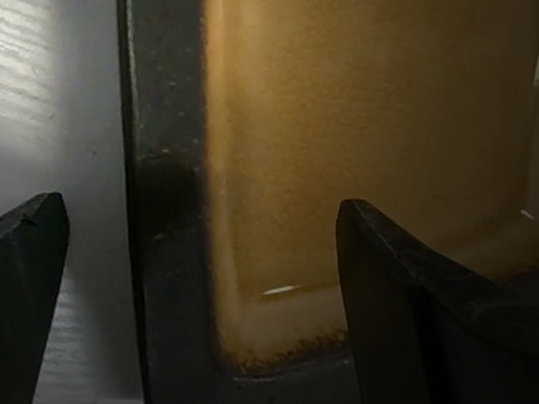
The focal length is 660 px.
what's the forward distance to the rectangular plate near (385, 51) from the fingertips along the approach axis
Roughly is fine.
Approx. 6 centimetres.

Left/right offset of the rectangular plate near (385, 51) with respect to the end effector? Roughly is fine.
Right by 5 centimetres.

